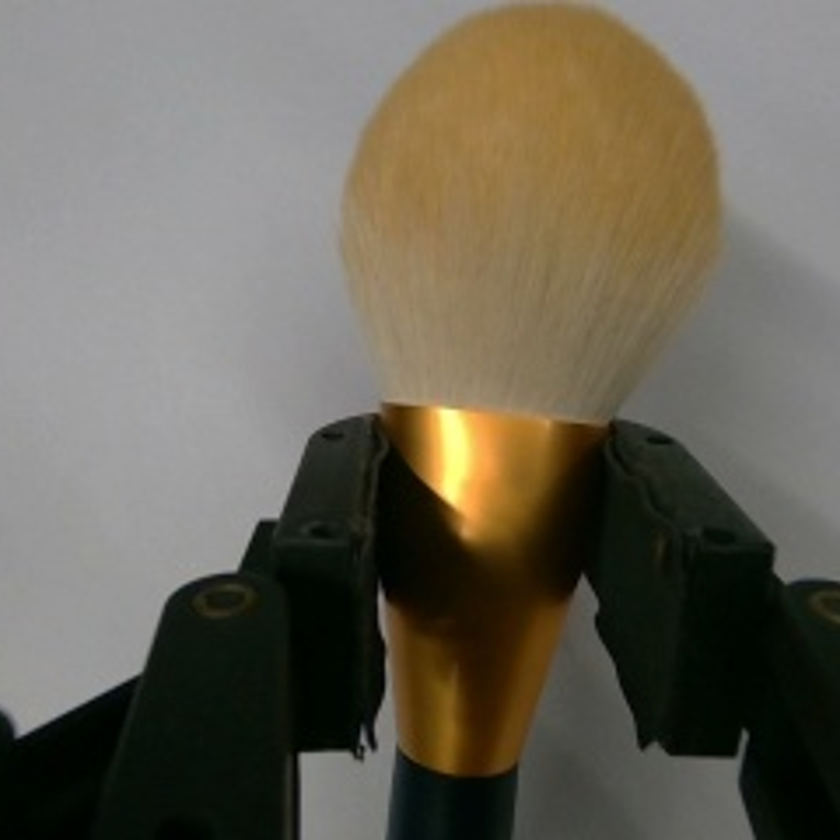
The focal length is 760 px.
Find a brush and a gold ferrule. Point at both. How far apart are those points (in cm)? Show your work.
Brush: at (533, 204), depth ≈ 6.8 cm
Gold ferrule: at (488, 505), depth ≈ 7.7 cm
Offset in the image plane ≈ 2.8 cm
Depth offset = 7.7 - 6.8 = 0.9 cm
Straight-line distance = √(offset in the image plane² + depth offset²) = √(2.8² + 0.9²) = 2.9 cm
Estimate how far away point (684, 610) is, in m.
0.066
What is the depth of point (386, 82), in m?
0.181
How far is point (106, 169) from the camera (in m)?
0.186
